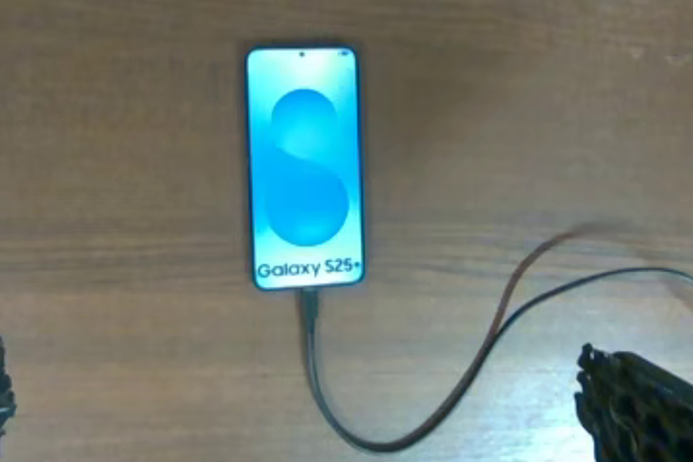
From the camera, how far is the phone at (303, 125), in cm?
41.5cm

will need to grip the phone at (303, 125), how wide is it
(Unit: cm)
7.2cm

